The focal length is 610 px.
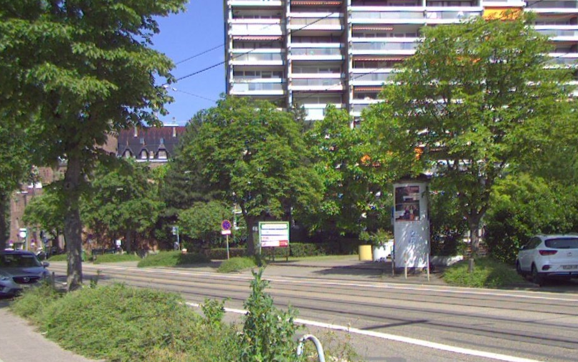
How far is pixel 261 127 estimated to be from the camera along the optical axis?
38795 mm

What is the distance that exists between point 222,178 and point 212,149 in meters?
4.98

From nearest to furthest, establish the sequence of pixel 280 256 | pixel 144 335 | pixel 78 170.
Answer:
pixel 144 335
pixel 78 170
pixel 280 256

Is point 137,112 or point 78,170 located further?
point 78,170

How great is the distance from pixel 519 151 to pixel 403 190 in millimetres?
5627

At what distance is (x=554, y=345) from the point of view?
27.9ft

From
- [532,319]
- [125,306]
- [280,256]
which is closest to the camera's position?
[125,306]

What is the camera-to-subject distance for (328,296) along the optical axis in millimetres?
15929

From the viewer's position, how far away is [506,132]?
2353 centimetres

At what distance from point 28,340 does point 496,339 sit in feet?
24.1

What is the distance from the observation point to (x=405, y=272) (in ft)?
82.9

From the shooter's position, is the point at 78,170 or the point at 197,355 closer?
the point at 197,355

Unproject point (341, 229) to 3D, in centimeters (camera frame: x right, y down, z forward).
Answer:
(418, 378, 4956)

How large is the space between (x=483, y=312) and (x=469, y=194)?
13584 millimetres

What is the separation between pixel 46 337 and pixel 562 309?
980cm

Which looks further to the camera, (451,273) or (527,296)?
(451,273)

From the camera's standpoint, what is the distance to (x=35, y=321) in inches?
443

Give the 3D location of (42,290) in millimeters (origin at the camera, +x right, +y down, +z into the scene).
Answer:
(-5737, 2420, 13766)

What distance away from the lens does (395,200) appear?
27.4 metres

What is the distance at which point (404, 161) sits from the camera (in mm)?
29323

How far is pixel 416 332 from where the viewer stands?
9.94 m

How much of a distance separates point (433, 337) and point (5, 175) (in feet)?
56.8

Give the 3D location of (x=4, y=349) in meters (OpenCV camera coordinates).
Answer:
(-4.14, 2.33, 8.49)
